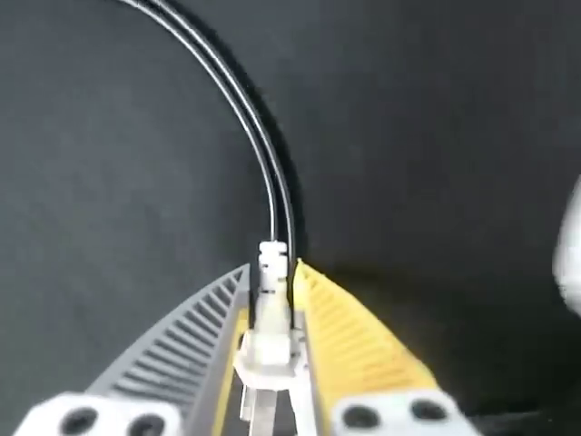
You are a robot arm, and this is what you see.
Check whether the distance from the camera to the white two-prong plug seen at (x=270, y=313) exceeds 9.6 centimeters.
yep
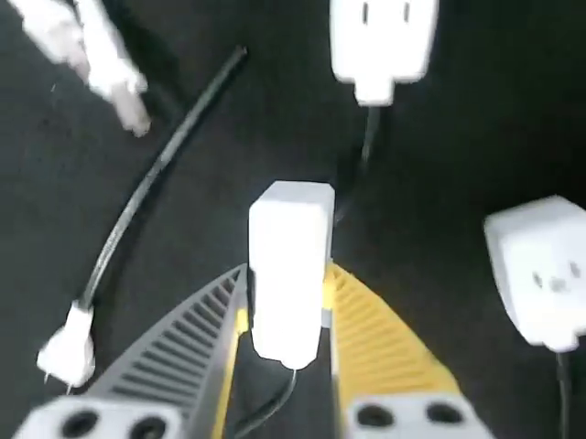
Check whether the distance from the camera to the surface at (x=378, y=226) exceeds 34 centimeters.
nope
